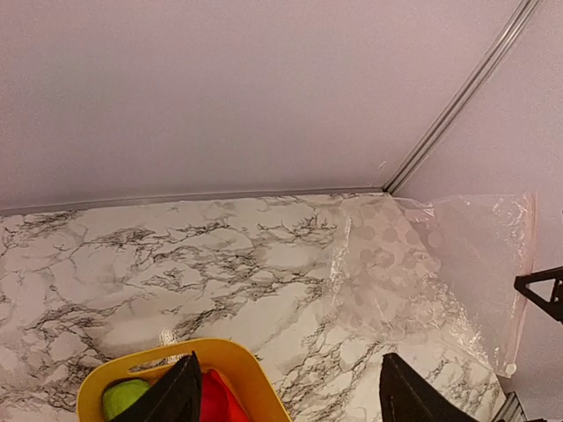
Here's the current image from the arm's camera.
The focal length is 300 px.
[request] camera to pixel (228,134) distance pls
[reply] It's roughly 20.0 inches from the lens.
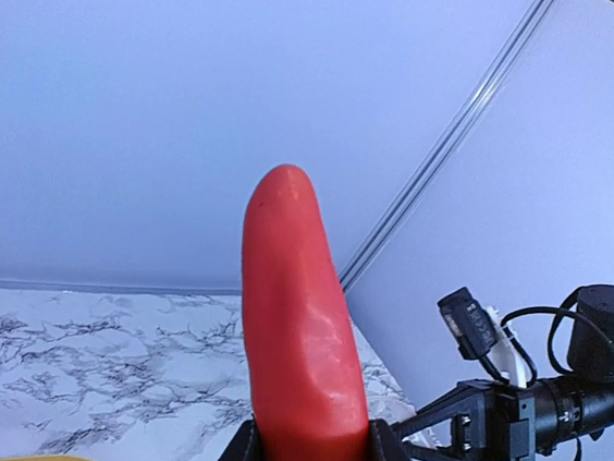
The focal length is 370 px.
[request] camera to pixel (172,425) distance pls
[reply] It's roughly 16.0 inches from the lens.
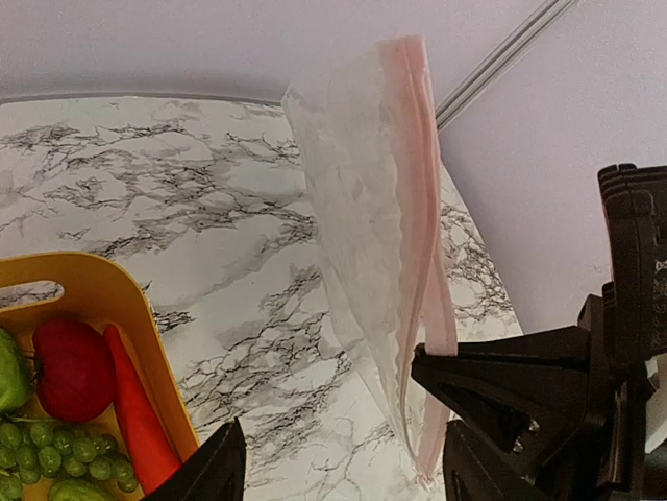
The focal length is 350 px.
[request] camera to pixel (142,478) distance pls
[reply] It's roughly 8.0 inches from the lens.
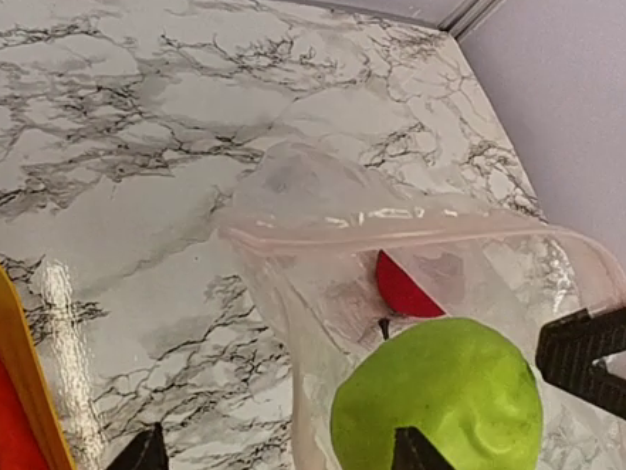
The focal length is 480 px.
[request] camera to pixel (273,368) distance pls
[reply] It's roughly 13.3 inches from the lens.
